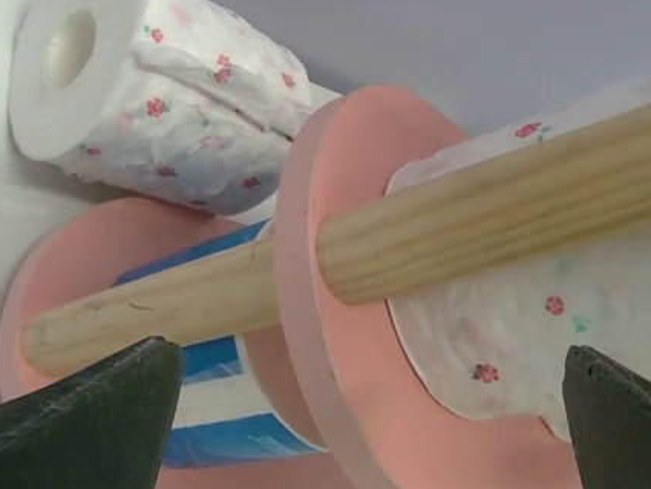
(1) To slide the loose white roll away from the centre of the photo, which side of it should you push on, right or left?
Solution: right
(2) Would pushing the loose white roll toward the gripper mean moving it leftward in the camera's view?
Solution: no
